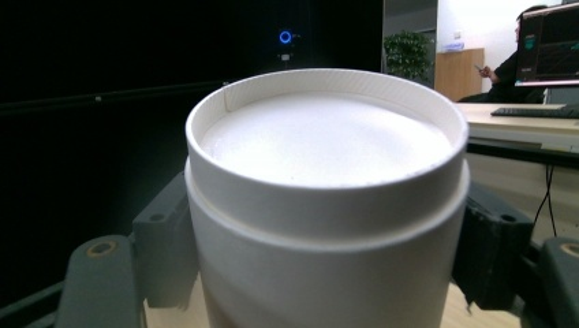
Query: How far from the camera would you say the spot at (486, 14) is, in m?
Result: 3.864m.
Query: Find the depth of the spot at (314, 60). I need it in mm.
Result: 1502mm.
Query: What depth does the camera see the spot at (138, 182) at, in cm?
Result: 126.8cm.
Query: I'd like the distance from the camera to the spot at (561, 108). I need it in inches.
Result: 53.9in.
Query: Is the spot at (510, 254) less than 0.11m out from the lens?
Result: Yes.
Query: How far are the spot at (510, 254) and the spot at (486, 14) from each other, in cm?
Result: 497.8cm.
